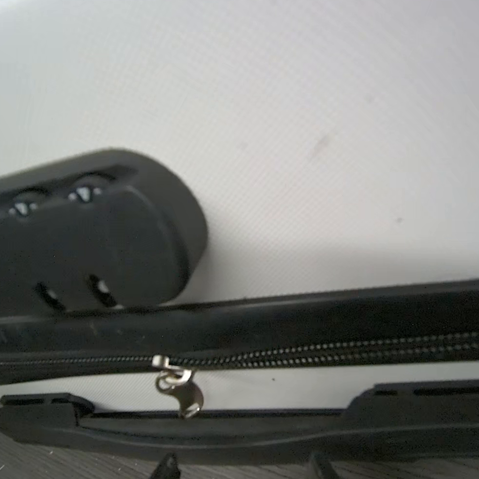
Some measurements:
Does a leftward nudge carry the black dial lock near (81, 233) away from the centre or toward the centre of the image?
away from the centre
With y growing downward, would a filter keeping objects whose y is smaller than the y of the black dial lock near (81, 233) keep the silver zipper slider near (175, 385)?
no
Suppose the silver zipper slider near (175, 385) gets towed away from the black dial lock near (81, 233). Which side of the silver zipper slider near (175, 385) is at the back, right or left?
left
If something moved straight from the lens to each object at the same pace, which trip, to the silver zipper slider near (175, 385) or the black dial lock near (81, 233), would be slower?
the silver zipper slider
